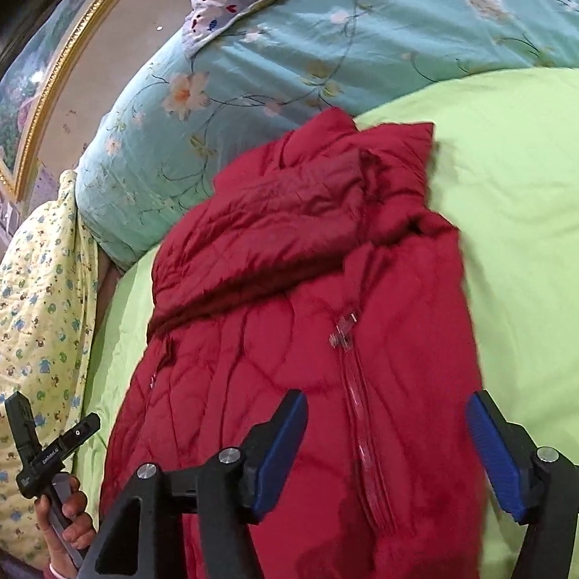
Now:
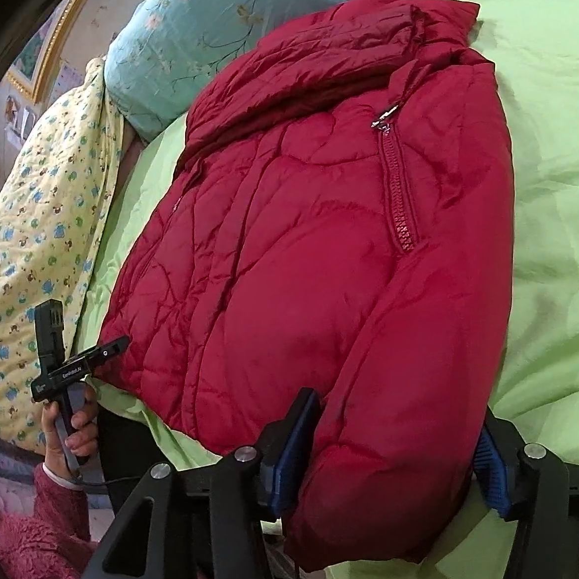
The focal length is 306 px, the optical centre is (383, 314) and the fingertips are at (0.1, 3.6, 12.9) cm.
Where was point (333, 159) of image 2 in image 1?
[297, 382]
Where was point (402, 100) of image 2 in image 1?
[359, 308]
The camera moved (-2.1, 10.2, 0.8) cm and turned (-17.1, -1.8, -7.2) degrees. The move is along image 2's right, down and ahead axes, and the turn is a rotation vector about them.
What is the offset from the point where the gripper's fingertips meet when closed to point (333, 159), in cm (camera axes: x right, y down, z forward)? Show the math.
In image 1: (297, 382)
Lens distortion: too large to triangulate
Depth by eye ≈ 21.9 cm
Right of the camera ≈ -4.0 cm
Down from the camera ≈ -12.3 cm
Offset = (right, down, depth) − fingertips = (-4.0, -12.3, 21.9) − (0.1, 3.6, 12.9) = (-4.1, -15.9, 9.0) cm
Is that point where the fingertips would close? no
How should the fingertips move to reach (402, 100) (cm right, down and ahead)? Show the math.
In image 1: (359, 308)
Lens distortion: too large to triangulate
Depth by eye ≈ 20.7 cm
Right of the camera ≈ 1.5 cm
Down from the camera ≈ -17.6 cm
Offset = (right, down, depth) − fingertips = (1.5, -17.6, 20.7) − (0.1, 3.6, 12.9) = (1.4, -21.2, 7.8) cm
Is that point where the fingertips would close? no
